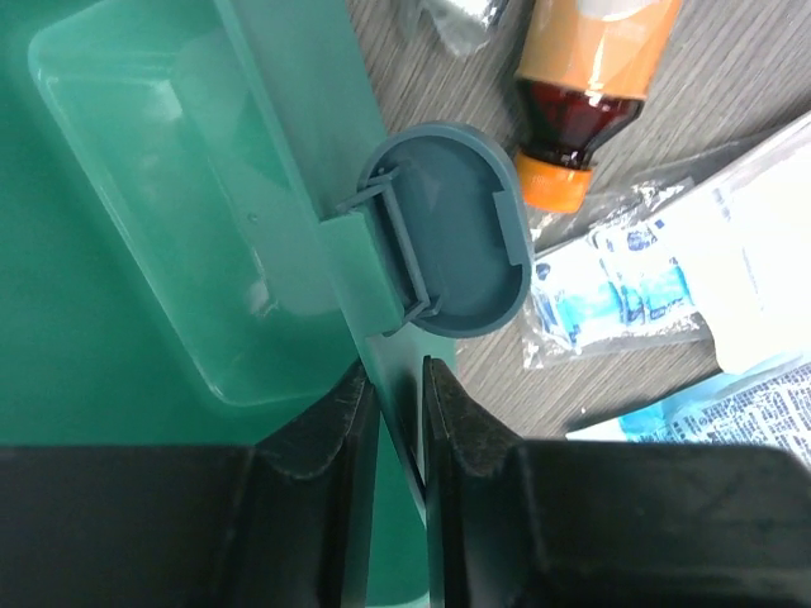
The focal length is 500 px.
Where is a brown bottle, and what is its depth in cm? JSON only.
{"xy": [592, 51], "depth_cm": 14.8}
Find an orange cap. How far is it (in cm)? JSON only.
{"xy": [555, 189], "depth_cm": 17.7}
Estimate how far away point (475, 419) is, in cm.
9.3
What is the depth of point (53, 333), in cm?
20.5
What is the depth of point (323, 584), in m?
0.066
